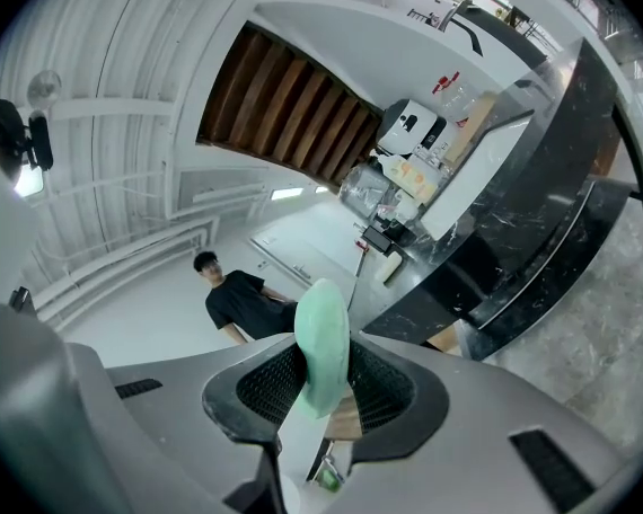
Input: Please verify whether the lens is less than 5.3 cm from the soap at pixel (323, 343). Return a boolean.
Output: False
Input: Which of the two, the point at (361, 297) or the point at (361, 154), is further from the camera?
Output: The point at (361, 297)
Input: quick q: the point at (231, 256) under 370 cm from the cam? Return a boolean.
Output: True
Input: Need depth of the point at (288, 204) from the camera.
Output: 376 cm
Input: How far off is the point at (190, 321) from whoever took this picture?
Output: 144 cm
Input: Is the gap between the camera and the point at (306, 301) smaller than 5 cm? Return a boolean.
Output: False
Input: Is the point at (262, 327) more than 220 cm from where the picture was taken? Return a boolean.
Output: False
